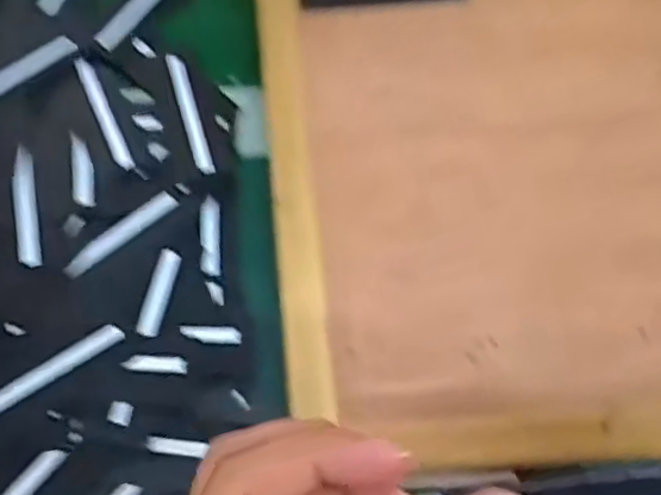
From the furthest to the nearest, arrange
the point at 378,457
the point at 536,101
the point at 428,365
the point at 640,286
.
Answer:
the point at 536,101 → the point at 640,286 → the point at 428,365 → the point at 378,457

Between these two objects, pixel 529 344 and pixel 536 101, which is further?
pixel 536 101

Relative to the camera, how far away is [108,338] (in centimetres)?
28.9

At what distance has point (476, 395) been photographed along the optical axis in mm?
315

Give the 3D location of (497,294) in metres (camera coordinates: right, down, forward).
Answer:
(0.077, 0.022, 0.343)

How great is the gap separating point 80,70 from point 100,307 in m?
0.141

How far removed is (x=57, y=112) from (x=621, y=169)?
286mm

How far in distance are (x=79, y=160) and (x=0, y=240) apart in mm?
54

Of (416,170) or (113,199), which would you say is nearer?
(113,199)

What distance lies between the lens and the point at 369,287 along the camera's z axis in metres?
0.331

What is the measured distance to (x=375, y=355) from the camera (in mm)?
318

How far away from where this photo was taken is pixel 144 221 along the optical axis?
0.320m

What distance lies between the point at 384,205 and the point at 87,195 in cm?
14.3

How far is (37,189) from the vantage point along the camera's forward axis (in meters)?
0.321

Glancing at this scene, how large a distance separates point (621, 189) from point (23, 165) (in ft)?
0.964

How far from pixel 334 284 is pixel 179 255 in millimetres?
71

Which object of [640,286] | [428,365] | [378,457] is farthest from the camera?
[640,286]

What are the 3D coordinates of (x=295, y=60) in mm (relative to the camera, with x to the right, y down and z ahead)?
(-18, -96, 364)

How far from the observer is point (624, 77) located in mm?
397

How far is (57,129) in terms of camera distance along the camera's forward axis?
0.340 metres

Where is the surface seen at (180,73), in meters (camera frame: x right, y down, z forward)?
(-0.080, -0.092, 0.370)

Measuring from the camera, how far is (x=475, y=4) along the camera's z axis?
409 mm

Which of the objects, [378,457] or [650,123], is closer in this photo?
[378,457]
